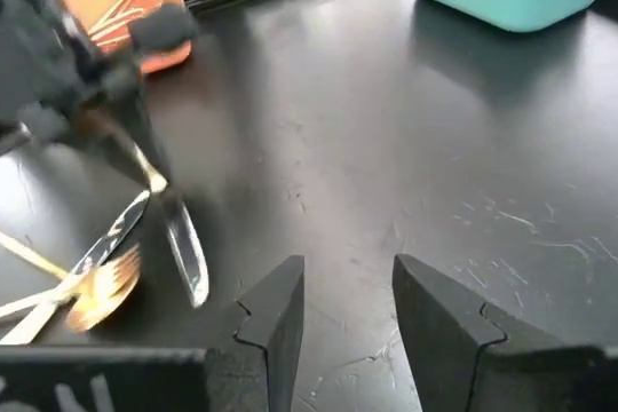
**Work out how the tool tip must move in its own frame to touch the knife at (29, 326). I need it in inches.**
7.9 inches to the left, 4.1 inches down, 4.1 inches forward

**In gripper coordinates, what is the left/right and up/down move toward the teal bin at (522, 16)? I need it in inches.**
7.8 inches to the right, 4.2 inches up

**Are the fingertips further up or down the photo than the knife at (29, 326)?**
up

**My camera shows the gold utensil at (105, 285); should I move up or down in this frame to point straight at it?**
down

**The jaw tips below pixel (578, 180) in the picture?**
yes

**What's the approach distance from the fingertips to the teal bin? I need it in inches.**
about 12.4 inches

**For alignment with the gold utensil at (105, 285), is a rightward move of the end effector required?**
no

